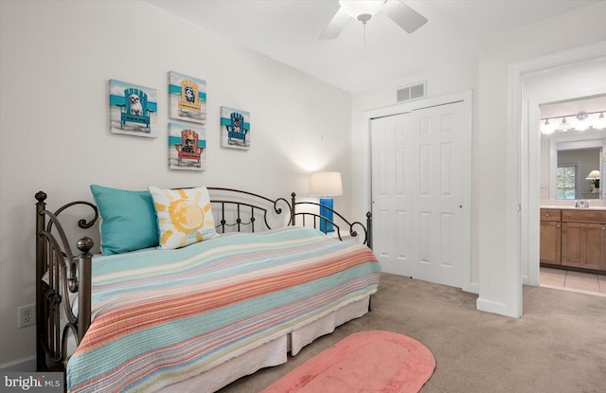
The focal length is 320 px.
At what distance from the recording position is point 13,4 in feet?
5.78

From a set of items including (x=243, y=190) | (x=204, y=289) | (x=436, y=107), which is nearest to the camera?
(x=204, y=289)

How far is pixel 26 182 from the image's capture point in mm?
1795

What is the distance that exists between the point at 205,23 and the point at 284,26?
63 centimetres

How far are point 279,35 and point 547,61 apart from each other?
84.8 inches

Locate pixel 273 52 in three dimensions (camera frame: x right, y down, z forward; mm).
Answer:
(-290, -1398, 3061)

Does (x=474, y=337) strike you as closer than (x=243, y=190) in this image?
Yes

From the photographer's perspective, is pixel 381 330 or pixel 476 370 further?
pixel 381 330

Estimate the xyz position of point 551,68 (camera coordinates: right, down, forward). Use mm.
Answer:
(1948, -1002, 2469)

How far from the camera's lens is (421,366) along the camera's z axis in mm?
1808

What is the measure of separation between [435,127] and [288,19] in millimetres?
2046

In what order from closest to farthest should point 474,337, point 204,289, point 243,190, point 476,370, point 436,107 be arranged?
point 204,289 → point 476,370 → point 474,337 → point 243,190 → point 436,107

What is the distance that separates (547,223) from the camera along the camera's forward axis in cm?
429

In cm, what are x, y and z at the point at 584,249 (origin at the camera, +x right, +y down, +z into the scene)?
(359, 68, 402)

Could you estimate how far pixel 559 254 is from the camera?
4207 mm

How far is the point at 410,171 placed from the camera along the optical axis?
3795 mm

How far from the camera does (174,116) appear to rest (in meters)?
2.42

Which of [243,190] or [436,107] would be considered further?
[436,107]

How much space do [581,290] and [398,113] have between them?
2.76 metres

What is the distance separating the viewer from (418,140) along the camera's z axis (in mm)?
3709

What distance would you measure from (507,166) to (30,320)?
350cm

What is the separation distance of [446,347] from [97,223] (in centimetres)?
242

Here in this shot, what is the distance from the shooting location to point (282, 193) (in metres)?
3.34
